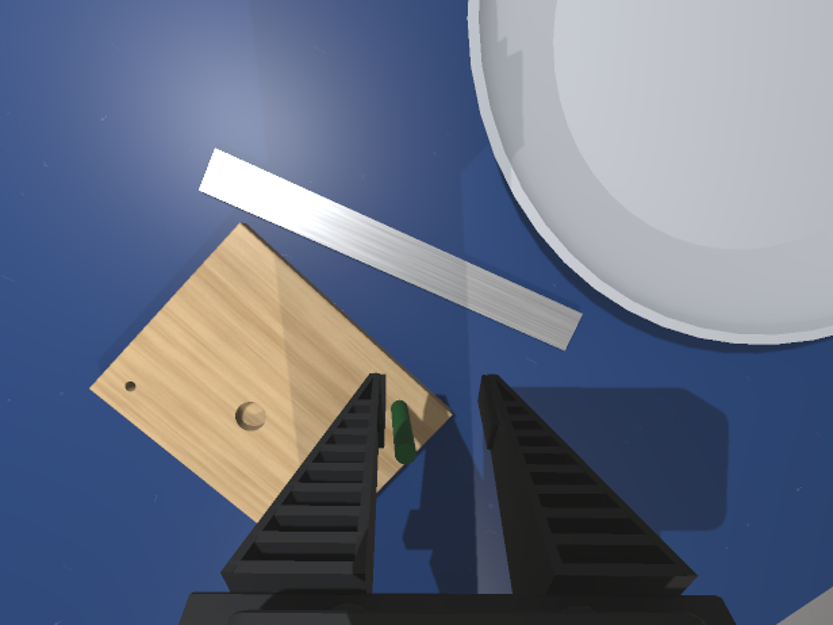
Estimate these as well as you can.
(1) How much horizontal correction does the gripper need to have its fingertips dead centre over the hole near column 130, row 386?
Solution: approximately 117mm
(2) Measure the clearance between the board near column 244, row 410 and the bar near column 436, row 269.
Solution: approximately 5mm
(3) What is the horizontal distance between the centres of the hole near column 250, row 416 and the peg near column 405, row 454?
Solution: approximately 62mm
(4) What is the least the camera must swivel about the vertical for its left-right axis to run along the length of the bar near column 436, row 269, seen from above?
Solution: approximately 24°
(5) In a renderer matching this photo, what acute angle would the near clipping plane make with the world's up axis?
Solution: approximately 80°
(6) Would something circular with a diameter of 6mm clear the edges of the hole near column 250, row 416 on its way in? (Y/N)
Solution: Y
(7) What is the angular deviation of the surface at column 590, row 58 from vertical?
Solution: approximately 90°
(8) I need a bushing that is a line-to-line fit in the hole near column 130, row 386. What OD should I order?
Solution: approximately 4mm
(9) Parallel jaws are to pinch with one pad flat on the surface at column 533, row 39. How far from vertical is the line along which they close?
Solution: approximately 21°
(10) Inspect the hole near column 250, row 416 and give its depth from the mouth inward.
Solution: approximately 5mm
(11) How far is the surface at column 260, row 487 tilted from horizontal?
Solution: approximately 0°
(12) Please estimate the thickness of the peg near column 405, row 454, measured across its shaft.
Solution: approximately 7mm
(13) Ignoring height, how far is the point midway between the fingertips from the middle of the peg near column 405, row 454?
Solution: approximately 28mm
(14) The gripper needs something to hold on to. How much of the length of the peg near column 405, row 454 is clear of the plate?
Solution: approximately 40mm
